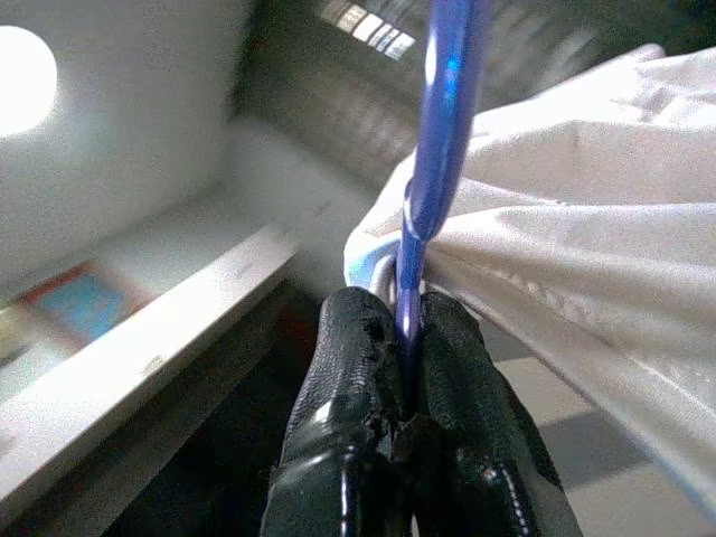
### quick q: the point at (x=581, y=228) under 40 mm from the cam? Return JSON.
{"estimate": false}

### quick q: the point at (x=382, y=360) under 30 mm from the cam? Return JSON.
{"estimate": false}

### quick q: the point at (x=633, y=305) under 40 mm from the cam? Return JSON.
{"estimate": false}

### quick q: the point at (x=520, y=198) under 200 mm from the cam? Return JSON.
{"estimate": true}

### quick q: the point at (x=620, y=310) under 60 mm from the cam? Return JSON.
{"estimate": false}

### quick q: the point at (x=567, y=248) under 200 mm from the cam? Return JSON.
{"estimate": true}

